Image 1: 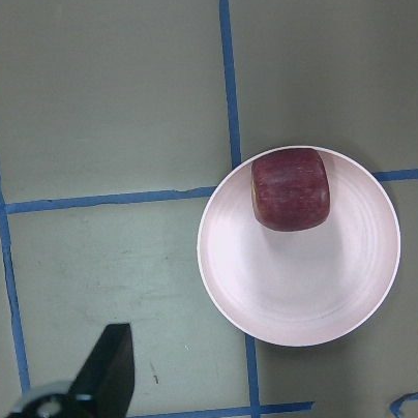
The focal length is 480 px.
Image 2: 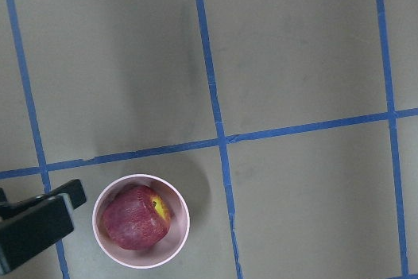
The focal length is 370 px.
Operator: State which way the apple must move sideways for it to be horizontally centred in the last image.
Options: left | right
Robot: right
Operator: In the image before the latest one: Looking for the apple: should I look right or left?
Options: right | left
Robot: right
